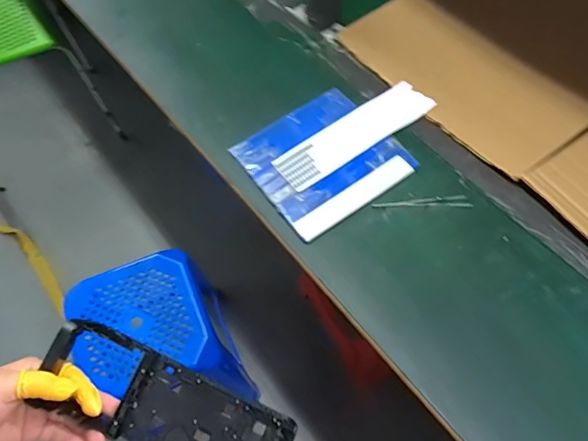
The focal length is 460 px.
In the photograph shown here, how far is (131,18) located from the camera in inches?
31.23

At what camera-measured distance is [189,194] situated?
1597 mm

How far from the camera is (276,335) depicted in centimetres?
140.8

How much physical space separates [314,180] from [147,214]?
112.5 centimetres

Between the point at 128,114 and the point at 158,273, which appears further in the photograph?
the point at 128,114

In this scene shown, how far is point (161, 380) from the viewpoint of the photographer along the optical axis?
406mm

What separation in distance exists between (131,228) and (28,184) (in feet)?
1.537

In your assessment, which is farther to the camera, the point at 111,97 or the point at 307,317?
the point at 111,97

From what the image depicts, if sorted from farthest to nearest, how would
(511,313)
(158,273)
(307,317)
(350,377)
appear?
(307,317)
(350,377)
(158,273)
(511,313)

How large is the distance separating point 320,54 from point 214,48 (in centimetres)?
18.9

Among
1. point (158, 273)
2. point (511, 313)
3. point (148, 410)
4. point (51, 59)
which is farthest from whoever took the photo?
point (51, 59)

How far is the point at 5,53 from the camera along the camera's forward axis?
1.243m

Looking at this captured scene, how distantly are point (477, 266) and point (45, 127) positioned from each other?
5.445ft

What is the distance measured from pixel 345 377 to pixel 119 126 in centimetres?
110.6

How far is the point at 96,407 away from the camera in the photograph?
0.372 meters

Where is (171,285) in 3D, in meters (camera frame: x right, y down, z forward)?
(-0.252, 0.133, 0.928)

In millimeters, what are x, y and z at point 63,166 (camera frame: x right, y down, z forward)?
(-876, -206, 1687)

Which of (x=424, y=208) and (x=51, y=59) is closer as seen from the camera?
(x=424, y=208)

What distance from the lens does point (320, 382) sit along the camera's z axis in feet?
4.122

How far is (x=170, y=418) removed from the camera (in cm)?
40.1

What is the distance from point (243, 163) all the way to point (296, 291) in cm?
79.0

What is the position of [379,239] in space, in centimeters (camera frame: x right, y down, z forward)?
(11.6, 2.6, 64.1)

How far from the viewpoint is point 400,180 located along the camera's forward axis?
2.220 feet
